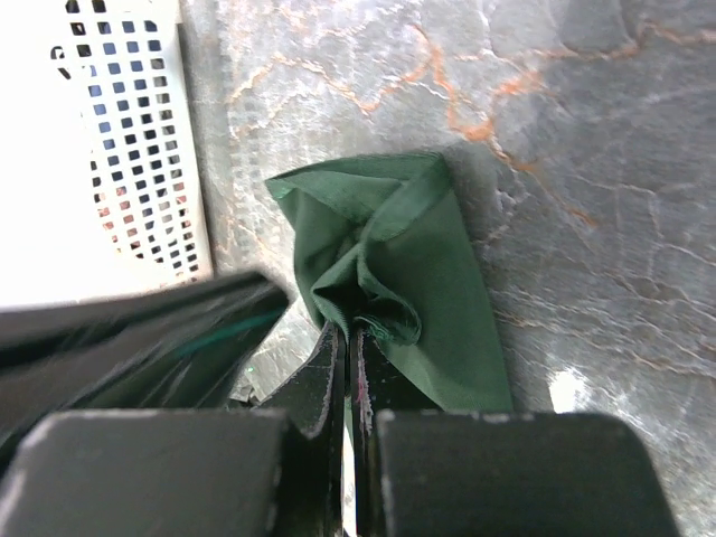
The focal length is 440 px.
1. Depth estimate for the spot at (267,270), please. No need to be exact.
28cm
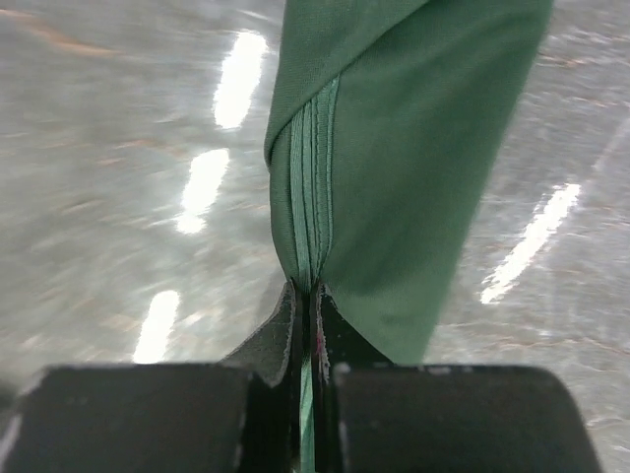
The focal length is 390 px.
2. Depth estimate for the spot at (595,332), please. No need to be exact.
18cm
